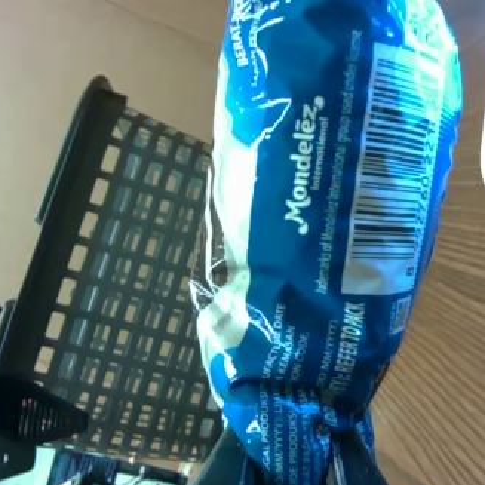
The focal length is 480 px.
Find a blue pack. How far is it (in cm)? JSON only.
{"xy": [340, 88], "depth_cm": 6.9}
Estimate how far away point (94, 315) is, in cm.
50.7
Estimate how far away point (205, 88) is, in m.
0.928
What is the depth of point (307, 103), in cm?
6.9
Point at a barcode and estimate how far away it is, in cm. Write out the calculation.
Location: (405, 88)
Opposite edges: (378, 294), (412, 50)
Span in the image = sqrt((412 - 378)**2 + (294 - 50)**2) = 246 px
True span ~ 3.7 cm
Distance = focal length * true span / span in the image = 480 * 3.7 / 246 = 7.2 cm
